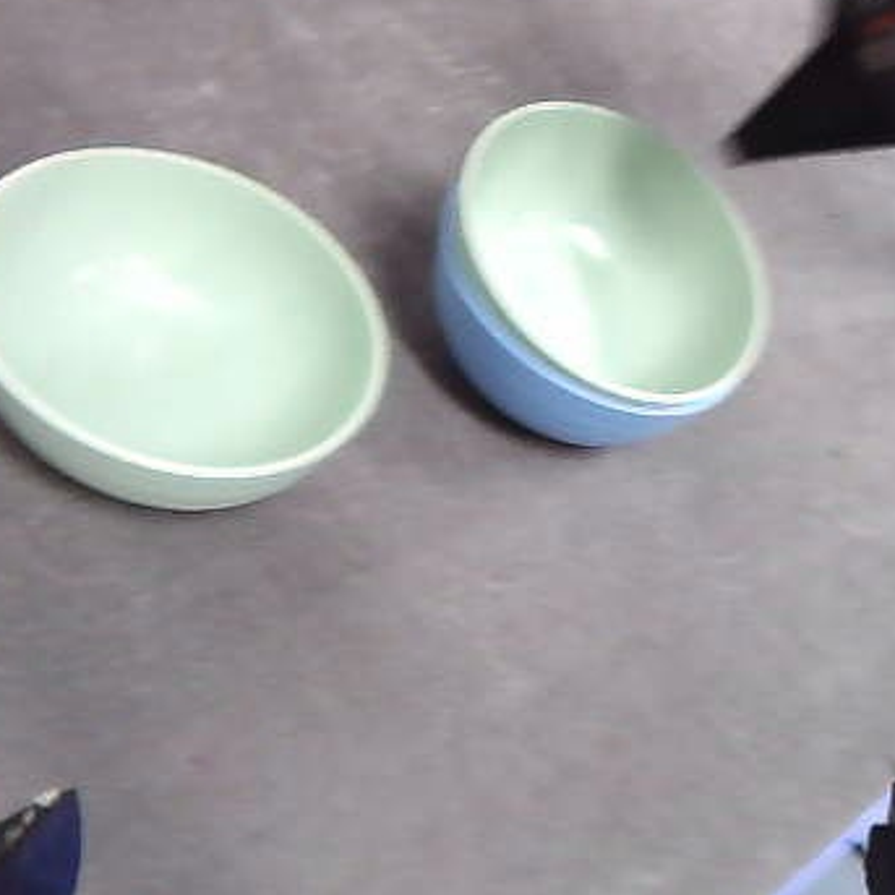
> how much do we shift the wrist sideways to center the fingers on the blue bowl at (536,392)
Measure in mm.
20 right
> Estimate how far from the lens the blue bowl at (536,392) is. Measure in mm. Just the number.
457
